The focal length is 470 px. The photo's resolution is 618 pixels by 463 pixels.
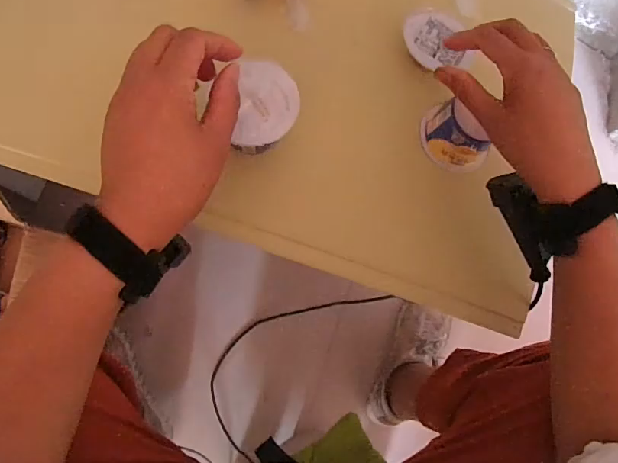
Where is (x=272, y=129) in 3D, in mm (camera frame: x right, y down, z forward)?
(-27, -77, 346)

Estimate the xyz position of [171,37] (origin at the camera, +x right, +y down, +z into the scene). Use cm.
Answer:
(-8.4, -12.3, 26.7)

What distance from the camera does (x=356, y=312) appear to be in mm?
820

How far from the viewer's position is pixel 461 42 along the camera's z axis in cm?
32.8

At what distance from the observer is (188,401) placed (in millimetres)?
751

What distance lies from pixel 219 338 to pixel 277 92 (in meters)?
0.538

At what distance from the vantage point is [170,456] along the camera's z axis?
391 millimetres

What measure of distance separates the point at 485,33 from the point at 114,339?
71.9 cm

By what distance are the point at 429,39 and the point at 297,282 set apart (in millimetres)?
508

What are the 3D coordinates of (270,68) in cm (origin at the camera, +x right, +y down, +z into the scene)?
(-2.9, -12.6, 34.7)

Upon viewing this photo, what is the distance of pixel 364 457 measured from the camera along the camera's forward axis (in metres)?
0.489

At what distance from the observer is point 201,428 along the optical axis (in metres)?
0.737

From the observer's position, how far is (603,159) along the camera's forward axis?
0.985m

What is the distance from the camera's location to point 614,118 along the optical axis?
95.2 cm

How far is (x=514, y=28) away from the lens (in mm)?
304
